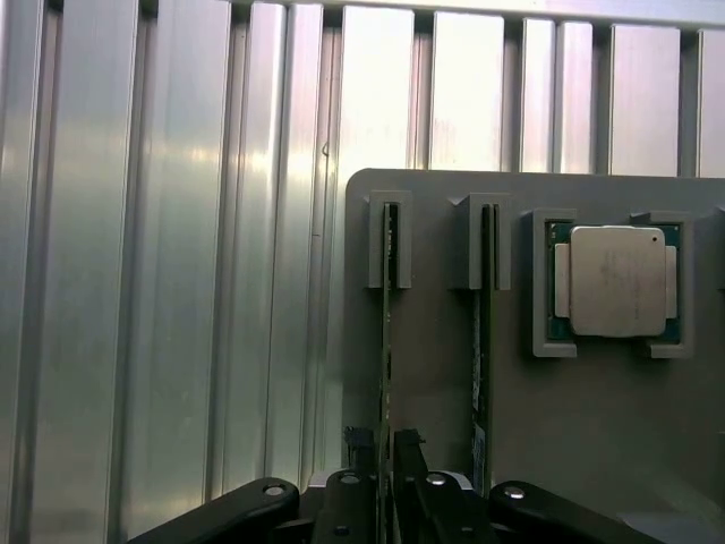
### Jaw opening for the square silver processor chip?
3.8 cm.

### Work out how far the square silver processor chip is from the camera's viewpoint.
17.1 cm.

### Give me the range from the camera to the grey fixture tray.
18.1 cm.

